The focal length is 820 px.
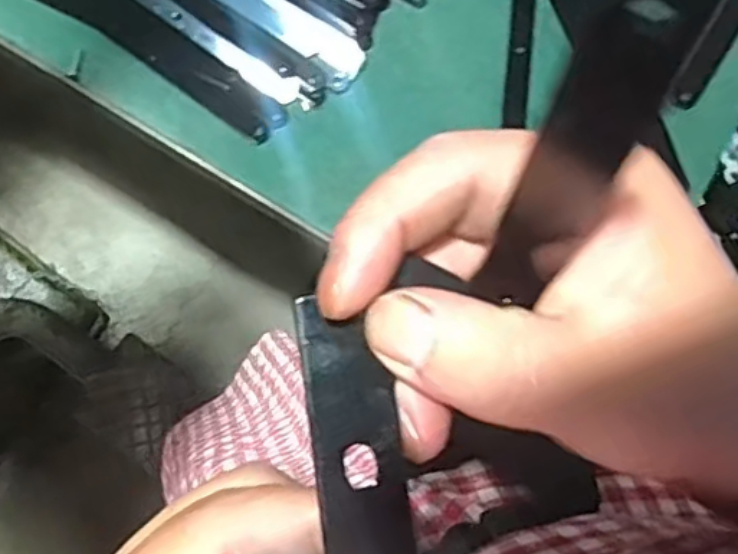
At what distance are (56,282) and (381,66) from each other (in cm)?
70.2

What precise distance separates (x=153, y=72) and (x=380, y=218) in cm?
44.2

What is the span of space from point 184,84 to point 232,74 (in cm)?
3.5

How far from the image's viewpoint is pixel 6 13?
1.791 feet

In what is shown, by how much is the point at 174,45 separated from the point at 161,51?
10mm

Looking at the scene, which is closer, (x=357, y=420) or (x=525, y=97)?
(x=357, y=420)

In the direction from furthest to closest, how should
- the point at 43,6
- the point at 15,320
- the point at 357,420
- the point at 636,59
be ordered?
1. the point at 15,320
2. the point at 636,59
3. the point at 43,6
4. the point at 357,420

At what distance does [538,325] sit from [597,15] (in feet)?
1.625

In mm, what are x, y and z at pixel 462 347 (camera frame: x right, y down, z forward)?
(18, 14, 170)

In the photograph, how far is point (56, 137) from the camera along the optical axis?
1176mm

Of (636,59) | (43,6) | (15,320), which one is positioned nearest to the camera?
(43,6)

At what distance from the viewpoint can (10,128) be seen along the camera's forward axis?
3.830 ft

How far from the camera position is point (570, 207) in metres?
0.602

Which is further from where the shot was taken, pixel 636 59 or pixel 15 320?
pixel 15 320

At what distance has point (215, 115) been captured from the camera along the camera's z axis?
566 mm

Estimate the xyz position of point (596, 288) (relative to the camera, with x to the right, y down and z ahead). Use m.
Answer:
(0.048, 0.002, 0.183)

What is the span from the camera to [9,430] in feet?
3.631

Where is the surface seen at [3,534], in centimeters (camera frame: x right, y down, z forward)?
(-52.2, 36.9, 111.4)

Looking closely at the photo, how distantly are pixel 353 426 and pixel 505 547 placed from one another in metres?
0.134

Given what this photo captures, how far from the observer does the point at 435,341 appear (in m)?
0.172

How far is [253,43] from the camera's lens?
0.574m

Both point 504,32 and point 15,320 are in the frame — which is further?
point 15,320

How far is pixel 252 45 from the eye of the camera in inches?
22.62
